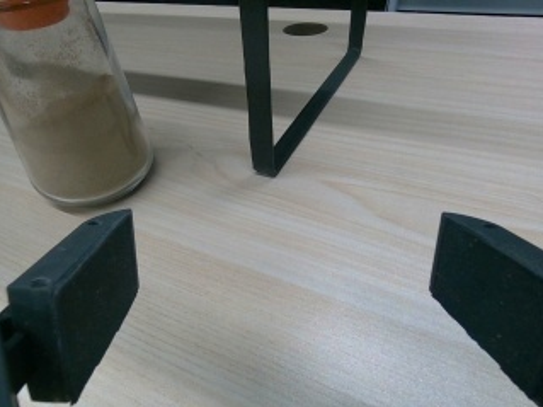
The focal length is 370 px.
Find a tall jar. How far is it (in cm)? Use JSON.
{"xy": [43, 55], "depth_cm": 12.0}
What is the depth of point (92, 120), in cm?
13.7
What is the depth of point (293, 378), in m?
0.10
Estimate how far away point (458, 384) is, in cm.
9.3
